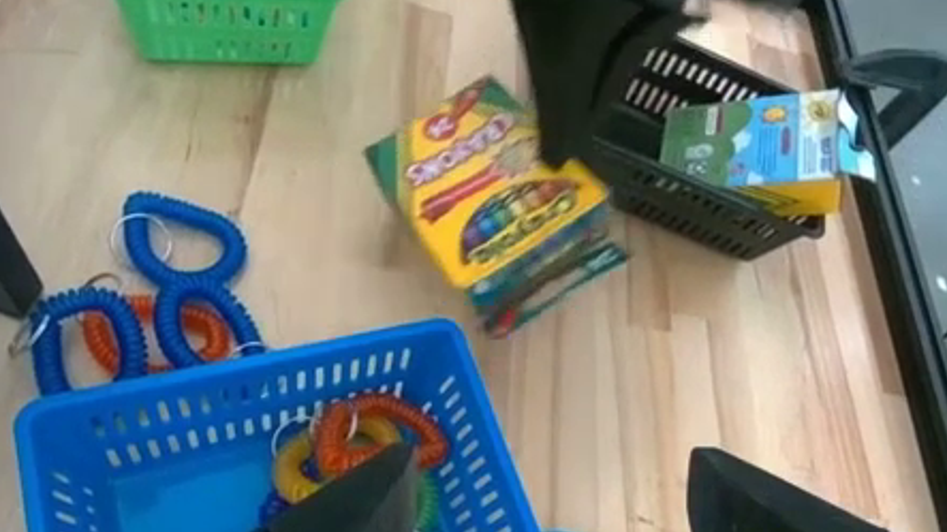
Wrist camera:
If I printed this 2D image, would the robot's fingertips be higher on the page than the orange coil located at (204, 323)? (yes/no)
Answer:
No.
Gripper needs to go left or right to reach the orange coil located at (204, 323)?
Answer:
left
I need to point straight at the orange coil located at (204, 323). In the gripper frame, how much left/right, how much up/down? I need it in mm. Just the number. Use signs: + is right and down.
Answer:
[-138, 37]
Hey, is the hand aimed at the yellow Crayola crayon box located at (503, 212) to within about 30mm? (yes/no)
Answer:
Yes.
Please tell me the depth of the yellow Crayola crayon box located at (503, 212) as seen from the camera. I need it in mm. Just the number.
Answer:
288
